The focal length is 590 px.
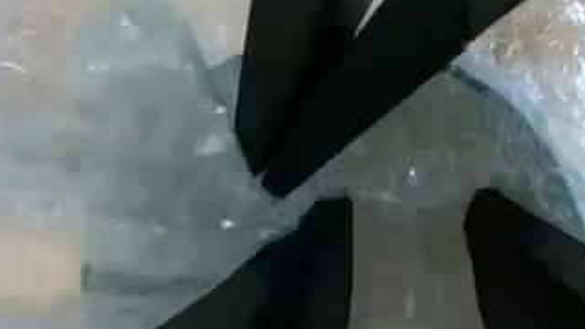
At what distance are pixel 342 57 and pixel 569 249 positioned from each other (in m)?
0.042

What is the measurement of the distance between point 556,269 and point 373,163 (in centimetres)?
4.6

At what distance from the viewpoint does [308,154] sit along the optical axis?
0.094 metres

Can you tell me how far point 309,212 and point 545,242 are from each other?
3.5 centimetres

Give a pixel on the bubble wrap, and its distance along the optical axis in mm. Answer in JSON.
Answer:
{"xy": [247, 201], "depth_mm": 107}

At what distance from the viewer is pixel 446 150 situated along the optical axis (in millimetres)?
110

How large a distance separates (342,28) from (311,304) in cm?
4.1

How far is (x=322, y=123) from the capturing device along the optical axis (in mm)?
91

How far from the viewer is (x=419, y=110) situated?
110mm

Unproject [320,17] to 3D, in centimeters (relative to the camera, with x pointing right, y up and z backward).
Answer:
(0.4, 2.1, -8.2)

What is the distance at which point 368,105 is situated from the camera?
0.084 m

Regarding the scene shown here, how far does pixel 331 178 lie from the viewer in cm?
11.2

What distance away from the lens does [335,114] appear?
0.089 metres

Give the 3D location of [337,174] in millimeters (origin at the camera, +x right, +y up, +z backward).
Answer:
(9, -2, -112)

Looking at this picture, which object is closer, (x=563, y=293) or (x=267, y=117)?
(x=563, y=293)

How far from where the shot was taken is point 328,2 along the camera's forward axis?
0.080m

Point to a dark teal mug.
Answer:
[145, 112]
